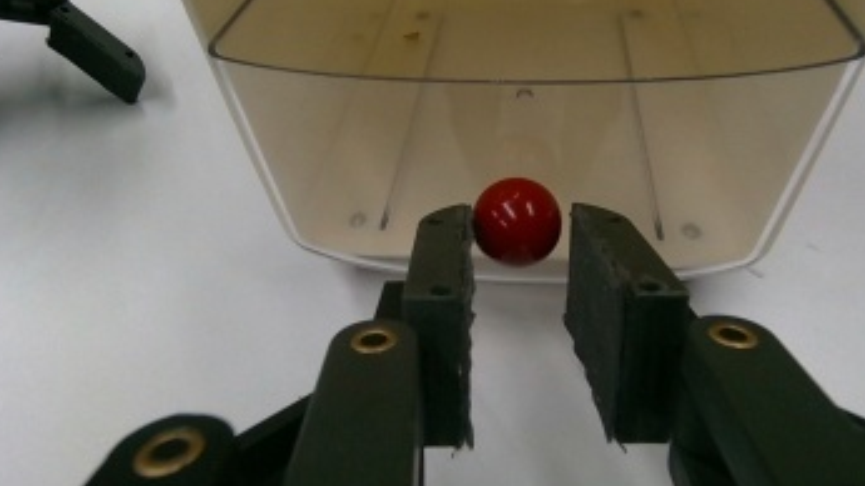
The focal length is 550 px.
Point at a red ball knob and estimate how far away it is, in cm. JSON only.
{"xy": [517, 219], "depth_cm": 10.0}
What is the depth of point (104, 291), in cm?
16.8
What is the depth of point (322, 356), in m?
0.150
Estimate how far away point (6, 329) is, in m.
0.161
